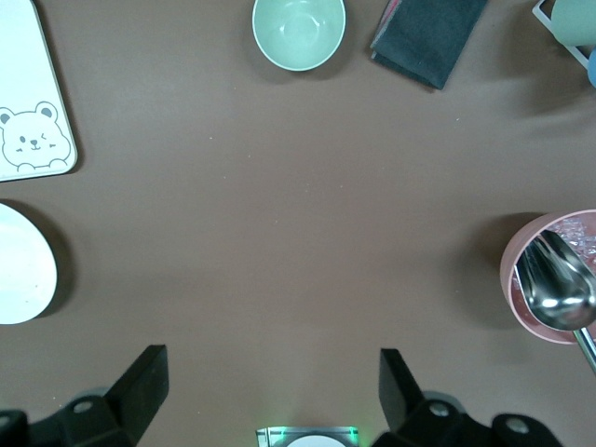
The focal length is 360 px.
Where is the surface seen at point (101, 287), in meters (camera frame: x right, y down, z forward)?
(-0.352, 0.110, 0.632)

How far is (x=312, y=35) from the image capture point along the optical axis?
0.502m

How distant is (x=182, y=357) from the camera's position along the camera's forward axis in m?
0.657

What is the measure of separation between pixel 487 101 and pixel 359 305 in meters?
0.371

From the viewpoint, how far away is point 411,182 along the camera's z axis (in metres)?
0.555

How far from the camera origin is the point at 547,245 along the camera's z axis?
0.515m

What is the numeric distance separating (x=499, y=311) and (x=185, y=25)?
0.666 metres

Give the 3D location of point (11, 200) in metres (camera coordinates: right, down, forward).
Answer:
(-0.487, -0.041, 0.602)

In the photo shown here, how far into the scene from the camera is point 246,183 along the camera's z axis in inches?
22.47

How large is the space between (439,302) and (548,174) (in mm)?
258

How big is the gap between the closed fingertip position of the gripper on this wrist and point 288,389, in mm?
552

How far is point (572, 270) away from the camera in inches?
20.11

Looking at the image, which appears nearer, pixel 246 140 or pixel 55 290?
pixel 246 140

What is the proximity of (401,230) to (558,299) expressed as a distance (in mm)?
242

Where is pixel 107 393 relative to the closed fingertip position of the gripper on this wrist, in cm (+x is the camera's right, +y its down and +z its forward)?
(-5.2, -0.5, -4.8)

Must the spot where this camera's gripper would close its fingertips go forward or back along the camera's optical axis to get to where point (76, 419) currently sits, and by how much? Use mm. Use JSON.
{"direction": "back", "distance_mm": 64}

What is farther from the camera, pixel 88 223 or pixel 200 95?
pixel 88 223

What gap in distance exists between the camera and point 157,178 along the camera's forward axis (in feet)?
1.892

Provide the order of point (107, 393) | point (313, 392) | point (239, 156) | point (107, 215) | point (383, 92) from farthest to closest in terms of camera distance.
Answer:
point (313, 392) → point (107, 215) → point (239, 156) → point (383, 92) → point (107, 393)

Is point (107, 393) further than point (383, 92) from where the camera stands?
No

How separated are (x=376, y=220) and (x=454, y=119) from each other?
0.615ft

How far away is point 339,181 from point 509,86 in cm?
27.7

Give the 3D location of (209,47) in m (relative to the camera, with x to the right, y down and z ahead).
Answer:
(-0.133, -0.260, 0.523)

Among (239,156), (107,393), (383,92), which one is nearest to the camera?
(107,393)

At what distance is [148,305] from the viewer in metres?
0.635

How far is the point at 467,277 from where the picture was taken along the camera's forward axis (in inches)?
23.15

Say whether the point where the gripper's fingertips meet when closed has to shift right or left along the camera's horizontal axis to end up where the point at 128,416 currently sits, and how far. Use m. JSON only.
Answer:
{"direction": "left", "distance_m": 0.045}
